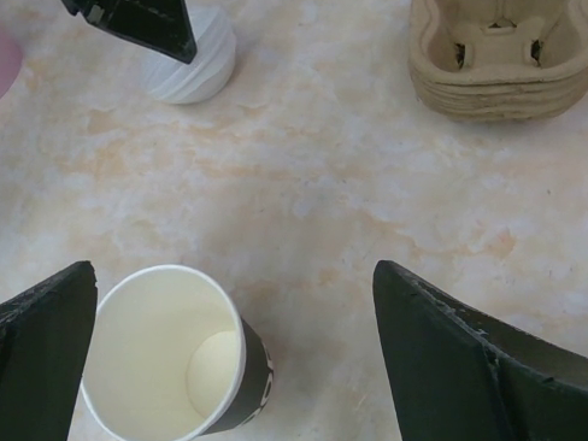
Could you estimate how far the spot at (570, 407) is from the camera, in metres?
0.06 m
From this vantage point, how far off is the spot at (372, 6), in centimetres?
44 cm
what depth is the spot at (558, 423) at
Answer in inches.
3 in
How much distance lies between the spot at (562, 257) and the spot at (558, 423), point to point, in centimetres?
30 cm
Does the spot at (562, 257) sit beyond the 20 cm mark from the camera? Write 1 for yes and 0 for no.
1
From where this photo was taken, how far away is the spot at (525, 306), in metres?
0.33 m
